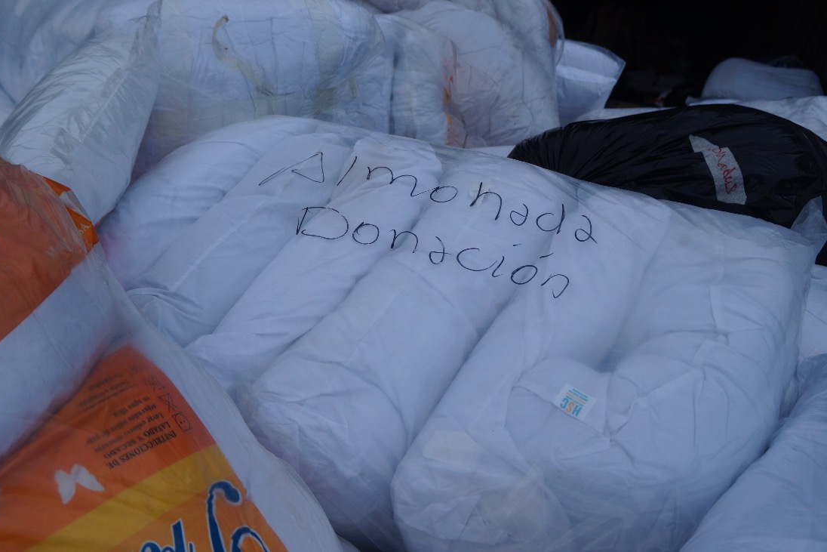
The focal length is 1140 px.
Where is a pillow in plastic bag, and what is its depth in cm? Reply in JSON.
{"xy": [140, 468], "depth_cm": 117.4}
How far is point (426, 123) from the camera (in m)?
2.217
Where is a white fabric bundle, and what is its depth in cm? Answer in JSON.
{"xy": [200, 27], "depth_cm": 181.0}
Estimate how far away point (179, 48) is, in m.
1.782
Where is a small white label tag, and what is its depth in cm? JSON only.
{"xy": [722, 171], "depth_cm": 167.0}
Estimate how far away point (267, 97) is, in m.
1.919
